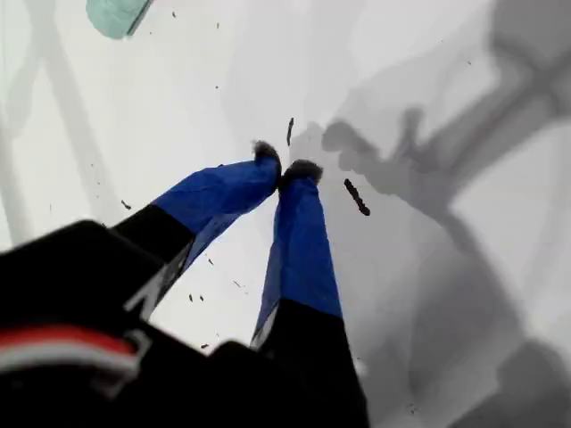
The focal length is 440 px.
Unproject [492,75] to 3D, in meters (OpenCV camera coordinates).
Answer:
(0.069, -0.046, 0.145)

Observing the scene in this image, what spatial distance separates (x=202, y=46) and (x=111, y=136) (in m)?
0.106

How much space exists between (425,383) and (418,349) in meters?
0.014

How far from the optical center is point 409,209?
0.172m

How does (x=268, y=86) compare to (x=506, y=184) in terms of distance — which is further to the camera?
(x=268, y=86)

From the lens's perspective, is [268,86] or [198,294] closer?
[268,86]

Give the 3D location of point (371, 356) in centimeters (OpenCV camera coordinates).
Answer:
(3.9, 6.3, 19.4)

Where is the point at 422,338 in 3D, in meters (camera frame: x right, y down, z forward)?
(0.056, 0.050, 0.177)

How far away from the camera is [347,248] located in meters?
0.193

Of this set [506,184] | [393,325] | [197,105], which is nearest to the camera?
[506,184]

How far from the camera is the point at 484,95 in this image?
14.8 cm

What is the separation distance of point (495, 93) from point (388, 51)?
1.67 inches

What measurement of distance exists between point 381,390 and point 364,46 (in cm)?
14.5

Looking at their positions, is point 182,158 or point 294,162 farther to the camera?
point 182,158

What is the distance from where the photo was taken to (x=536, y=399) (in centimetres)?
15.2

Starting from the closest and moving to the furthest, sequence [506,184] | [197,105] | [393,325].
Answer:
[506,184] → [393,325] → [197,105]

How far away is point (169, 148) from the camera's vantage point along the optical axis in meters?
0.259

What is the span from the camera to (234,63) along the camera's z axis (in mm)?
218

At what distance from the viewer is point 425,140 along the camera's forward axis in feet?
0.534

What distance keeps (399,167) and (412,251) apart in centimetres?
3.4

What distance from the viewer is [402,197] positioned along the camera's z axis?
17.3 centimetres

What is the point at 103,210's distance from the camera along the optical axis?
31.9cm

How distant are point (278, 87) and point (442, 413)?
155 millimetres
